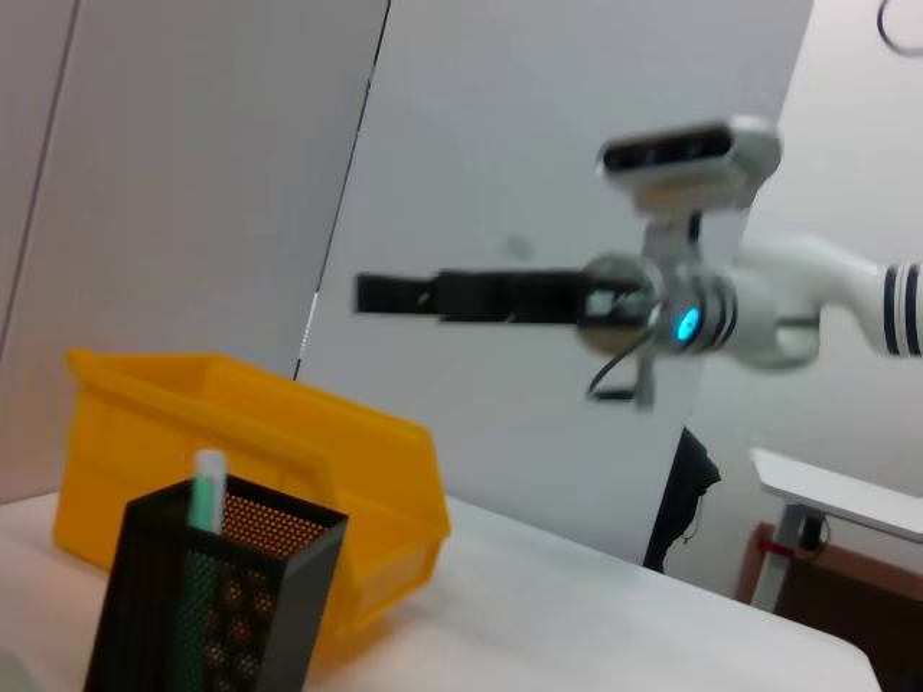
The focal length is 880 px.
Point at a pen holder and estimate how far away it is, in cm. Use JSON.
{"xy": [217, 591], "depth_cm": 34.2}
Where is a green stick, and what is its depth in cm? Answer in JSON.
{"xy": [208, 483], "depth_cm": 38.2}
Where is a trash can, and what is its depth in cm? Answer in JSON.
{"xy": [289, 446], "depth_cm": 46.5}
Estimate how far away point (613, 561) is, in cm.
80.9
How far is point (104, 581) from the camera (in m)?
0.519
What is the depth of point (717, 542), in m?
2.604
